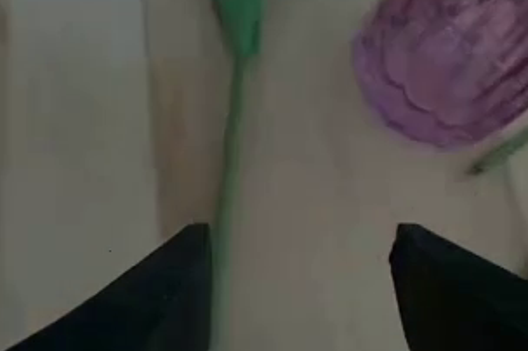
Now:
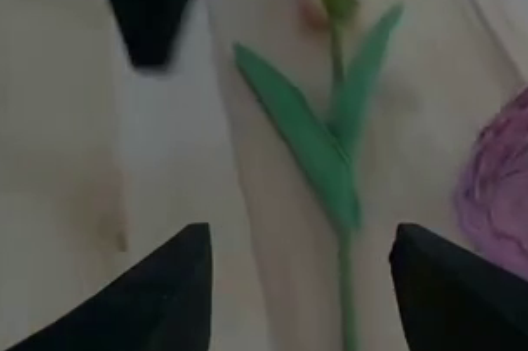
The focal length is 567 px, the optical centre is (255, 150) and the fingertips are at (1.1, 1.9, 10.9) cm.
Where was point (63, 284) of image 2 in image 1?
out of view
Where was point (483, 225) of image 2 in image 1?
[377, 72]
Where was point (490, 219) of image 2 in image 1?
[384, 67]
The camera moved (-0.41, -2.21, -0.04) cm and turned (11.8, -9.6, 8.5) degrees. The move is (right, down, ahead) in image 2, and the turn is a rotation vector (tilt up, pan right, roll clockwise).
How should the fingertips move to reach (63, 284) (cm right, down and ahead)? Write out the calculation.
In image 1: out of view, so can't triangulate
Estimated depth ≈ 19.5 cm
Right of the camera = (x − centre x) × depth ÷ focal length = (63 − 255) × 19.5 ÷ 567 = -6.6 cm
Down from the camera = (y − centre y) × depth ÷ focal length = (284 − 150) × 19.5 ÷ 567 = 4.6 cm
Offset = (right, down, depth) − fingertips = (-6.6, 4.6, 19.5) − (1.1, 1.9, 10.9) = (-7.7, 2.7, 8.6) cm
Would closing now pinch that exact spot? no
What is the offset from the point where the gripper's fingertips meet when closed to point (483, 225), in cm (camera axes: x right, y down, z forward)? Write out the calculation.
In image 1: (377, 72)
Lens distortion: small
Without the rotation = (377, 72) rotated by (-11.8, 9.6, -8.5) degrees = (474, 163)
Shift in y = 163 − 225 = -62 px
Pixels from centre = 163 − 150 = 13 px
Depth = (focal length × move down − pixels from centre × move ahead) ÷ shift = (567 × (-2.21) − 13 × (-0.04)) ÷ (-62) = (-1253.07 − (-0.52)) ÷ (-62) = -1252.55 ÷ (-62) = 20.2 cm
Right of the camera = (x − centre x) × depth ÷ focal length = (483 − 255) × 20.2 ÷ 567 = 8.1 cm
Down from the camera = (y − centre y) × depth ÷ focal length = (225 − 150) × 20.2 ÷ 567 = 2.7 cm
Offset = (right, down, depth) − fingertips = (8.1, 2.7, 20.2) − (1.1, 1.9, 10.9) = (7.0, 0.8, 9.3) cm
Would closing now pinch that exact spot? no
